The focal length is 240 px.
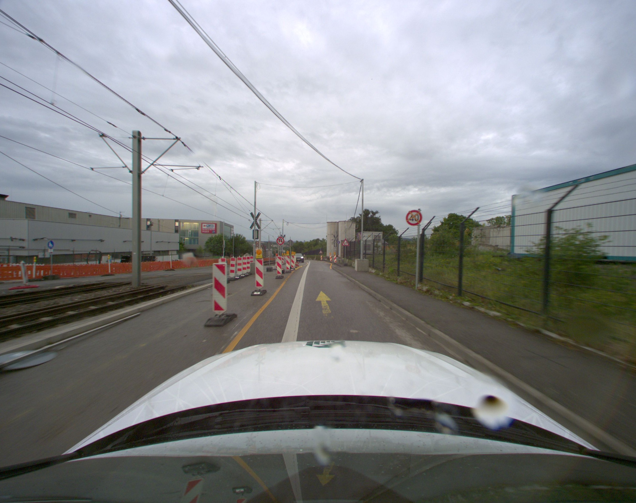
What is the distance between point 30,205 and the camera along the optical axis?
137 feet

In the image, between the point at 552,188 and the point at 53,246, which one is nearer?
the point at 552,188

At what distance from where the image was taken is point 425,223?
8.21m

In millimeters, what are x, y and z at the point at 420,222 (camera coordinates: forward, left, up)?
(8750, -3609, 990)

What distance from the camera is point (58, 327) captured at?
4.69 m

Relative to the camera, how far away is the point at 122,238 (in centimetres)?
4488

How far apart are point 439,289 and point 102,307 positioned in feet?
34.0

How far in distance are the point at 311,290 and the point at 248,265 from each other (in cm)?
796

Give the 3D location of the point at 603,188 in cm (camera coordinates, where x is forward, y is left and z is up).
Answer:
(761, -900, 194)

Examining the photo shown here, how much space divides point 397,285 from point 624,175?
7.53 metres

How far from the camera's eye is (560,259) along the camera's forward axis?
5748mm

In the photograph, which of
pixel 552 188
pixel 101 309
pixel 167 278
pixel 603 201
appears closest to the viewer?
pixel 101 309

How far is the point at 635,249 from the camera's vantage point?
6839mm

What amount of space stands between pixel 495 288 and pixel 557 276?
1307 mm

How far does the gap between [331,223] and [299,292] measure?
47475 mm

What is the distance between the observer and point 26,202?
41.1 meters

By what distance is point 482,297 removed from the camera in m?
6.33

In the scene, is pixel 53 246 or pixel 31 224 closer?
pixel 31 224

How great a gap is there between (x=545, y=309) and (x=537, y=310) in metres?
0.31

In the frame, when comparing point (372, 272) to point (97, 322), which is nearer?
point (97, 322)

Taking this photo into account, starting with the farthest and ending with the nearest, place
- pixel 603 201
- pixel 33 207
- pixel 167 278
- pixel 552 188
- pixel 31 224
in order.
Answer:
pixel 33 207
pixel 31 224
pixel 167 278
pixel 552 188
pixel 603 201

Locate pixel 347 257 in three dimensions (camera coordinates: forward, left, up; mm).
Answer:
(28274, -3021, -847)

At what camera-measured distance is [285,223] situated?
3643 centimetres
